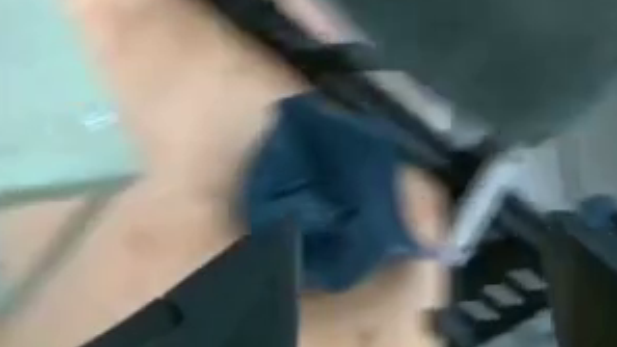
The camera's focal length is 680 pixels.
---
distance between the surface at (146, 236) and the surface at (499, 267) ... 0.516 m.
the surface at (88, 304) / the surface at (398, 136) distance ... 0.440 m.
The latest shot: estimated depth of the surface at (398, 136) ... 0.779 m.
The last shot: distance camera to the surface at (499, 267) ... 0.853 m.
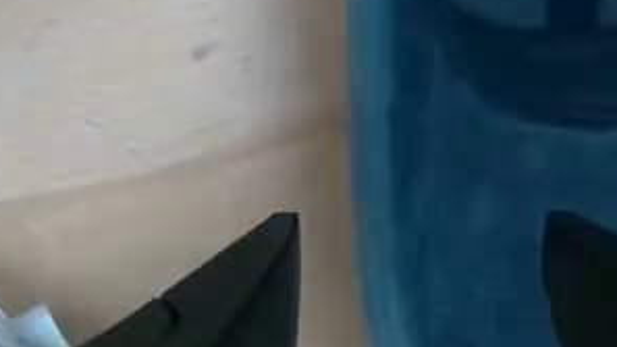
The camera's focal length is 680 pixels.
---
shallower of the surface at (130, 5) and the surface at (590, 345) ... The surface at (590, 345).
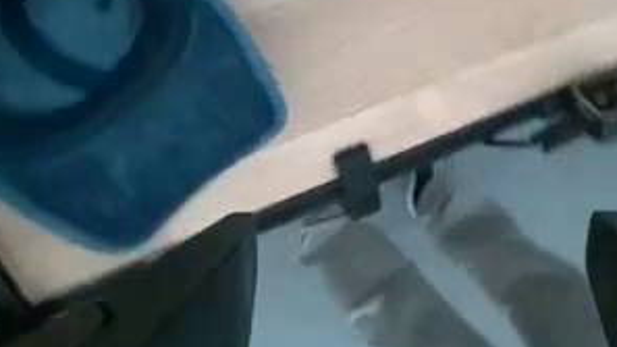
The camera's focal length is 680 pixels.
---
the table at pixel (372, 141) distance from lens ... 0.469 m.
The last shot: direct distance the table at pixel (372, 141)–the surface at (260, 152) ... 0.080 m.
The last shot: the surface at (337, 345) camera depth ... 1.817 m.
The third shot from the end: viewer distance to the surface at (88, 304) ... 0.431 m.
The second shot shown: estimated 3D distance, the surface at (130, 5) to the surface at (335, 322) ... 0.091 m.
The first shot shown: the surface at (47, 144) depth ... 0.280 m.
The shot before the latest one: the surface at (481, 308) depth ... 0.153 m.
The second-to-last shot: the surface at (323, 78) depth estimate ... 0.168 m.
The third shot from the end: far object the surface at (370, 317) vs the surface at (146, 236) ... The surface at (370, 317).
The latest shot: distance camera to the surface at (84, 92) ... 0.354 m.
